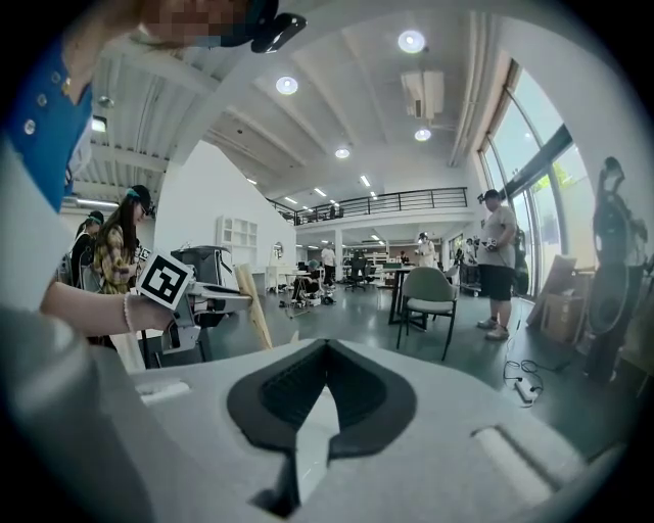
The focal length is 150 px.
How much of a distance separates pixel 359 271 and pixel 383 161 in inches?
198.70

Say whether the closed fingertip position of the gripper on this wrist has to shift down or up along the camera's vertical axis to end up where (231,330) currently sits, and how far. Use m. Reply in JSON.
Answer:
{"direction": "down", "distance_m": 0.773}

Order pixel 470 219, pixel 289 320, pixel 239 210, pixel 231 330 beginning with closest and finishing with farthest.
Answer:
pixel 231 330 → pixel 289 320 → pixel 239 210 → pixel 470 219

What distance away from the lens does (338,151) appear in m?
4.830

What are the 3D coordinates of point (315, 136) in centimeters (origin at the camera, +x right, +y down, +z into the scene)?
(-55.6, -515.4, 523.0)

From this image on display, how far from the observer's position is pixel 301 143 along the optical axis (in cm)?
567.7

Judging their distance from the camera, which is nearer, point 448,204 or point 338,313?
point 338,313

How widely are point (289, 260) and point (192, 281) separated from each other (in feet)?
16.783

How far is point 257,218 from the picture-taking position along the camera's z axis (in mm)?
3933

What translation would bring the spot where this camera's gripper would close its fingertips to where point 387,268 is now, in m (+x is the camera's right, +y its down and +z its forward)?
(0.767, 0.015, 1.812)

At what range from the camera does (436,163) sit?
4787 mm

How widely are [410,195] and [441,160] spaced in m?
2.062

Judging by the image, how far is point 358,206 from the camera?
22.045ft

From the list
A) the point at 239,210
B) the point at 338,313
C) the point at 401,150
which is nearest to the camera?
the point at 338,313

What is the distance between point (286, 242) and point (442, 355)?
16.276 feet

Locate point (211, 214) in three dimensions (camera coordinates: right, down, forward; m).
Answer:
(-2.501, -1.040, 2.728)

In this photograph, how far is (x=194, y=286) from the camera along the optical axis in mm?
194

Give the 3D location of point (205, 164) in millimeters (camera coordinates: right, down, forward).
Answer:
(-2604, -2077, 2422)

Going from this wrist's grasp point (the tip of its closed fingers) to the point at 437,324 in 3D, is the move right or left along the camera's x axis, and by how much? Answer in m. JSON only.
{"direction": "right", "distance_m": 1.463}

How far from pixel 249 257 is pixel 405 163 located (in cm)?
676.1

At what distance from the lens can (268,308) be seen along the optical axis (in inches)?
103.09

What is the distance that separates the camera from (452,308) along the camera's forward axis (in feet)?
3.536

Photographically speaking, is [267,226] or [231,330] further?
[267,226]

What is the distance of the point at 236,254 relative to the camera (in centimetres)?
326.8

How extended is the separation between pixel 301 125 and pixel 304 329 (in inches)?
262.54

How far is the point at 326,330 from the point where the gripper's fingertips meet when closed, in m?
1.857

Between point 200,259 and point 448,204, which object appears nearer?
point 200,259
